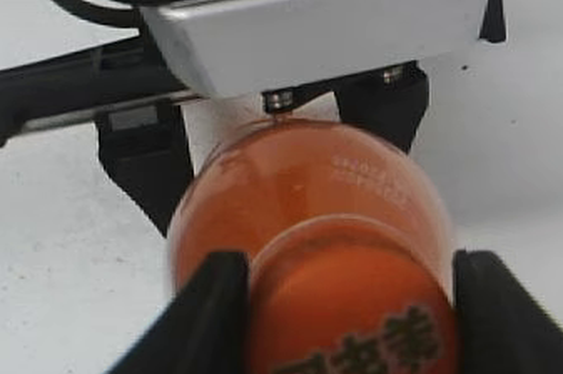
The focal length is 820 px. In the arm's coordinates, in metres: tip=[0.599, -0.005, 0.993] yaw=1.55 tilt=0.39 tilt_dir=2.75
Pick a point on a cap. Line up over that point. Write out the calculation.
Cap: at (351, 356)
Going straight down, the gripper lands at: (353, 313)
Offset right in the picture ≈ -0.003 m
Offset up in the picture ≈ 0.000 m
Picture right, in the arm's axes = (cos(yaw), sin(yaw)) = (cos(1.55), sin(1.55)) = (0.021, 1.000)
Picture up, in the arm's axes = (-sin(yaw), cos(yaw)) = (-1.000, 0.021)
Move = offset right × picture right + offset up × picture up = -0.003 × (0.021, 1.000) + 0.000 × (-1.000, 0.021) = (0.000, -0.003) m
New position = tip + move = (0.599, -0.005) + (0.000, -0.003) = (0.599, -0.008) m
Length of the move = √(0.000² + (-0.003)²) = 0.003 m
Lined up already (within 0.02 m)? 0.003 < 0.02, so yes
